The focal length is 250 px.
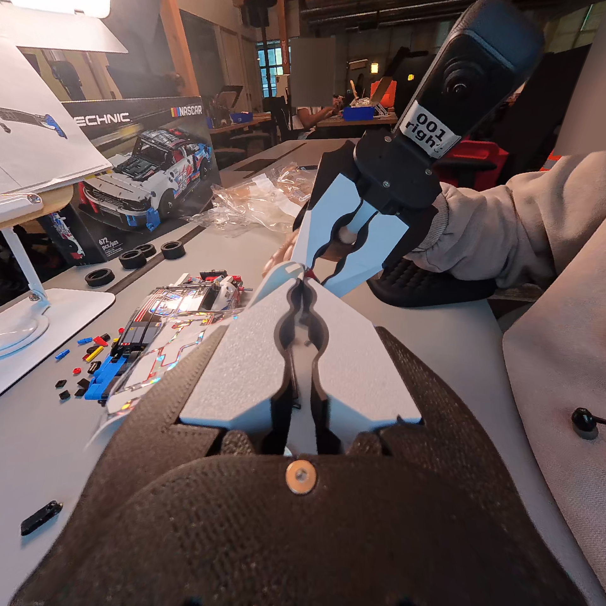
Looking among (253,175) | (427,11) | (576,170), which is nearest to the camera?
(576,170)

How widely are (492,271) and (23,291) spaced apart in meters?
2.30

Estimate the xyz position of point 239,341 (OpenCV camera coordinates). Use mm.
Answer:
(-22, 13, 89)

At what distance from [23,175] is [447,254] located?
0.55 meters

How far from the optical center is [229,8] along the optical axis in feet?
14.74

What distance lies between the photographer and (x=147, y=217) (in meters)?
0.58

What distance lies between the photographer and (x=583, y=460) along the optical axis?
177 mm

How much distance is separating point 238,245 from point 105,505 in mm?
545

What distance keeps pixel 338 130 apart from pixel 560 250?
2834 mm

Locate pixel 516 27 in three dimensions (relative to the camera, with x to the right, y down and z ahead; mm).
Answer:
(97, -126, 116)

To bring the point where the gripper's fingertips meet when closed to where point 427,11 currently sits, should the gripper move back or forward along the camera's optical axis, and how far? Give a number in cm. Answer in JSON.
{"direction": "forward", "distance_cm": 436.6}

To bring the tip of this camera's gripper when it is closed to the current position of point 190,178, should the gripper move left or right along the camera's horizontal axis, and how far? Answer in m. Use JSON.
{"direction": "left", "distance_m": 0.289}

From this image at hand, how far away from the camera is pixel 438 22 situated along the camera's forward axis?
4.66m

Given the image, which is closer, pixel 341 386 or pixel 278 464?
pixel 278 464

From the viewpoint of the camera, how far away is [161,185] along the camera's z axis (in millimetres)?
588

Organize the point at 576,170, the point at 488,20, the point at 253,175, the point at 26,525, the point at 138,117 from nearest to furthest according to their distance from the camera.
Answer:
the point at 488,20 → the point at 26,525 → the point at 576,170 → the point at 138,117 → the point at 253,175

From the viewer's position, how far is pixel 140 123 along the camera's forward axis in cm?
52.0

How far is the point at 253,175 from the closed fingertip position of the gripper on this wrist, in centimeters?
91.7

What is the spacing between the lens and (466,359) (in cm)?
29.0

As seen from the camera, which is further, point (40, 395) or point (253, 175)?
point (253, 175)

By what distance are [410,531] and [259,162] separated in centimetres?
127.6

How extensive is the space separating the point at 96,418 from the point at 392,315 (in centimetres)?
36.3

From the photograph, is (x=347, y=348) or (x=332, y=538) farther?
(x=347, y=348)

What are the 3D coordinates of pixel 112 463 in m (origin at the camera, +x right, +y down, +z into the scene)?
(-0.042, 0.035, 0.056)

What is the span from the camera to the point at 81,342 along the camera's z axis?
341mm

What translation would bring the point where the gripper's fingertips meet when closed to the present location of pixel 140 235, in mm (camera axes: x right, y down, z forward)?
(-369, -139, 427)

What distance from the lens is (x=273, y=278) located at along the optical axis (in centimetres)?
14.0
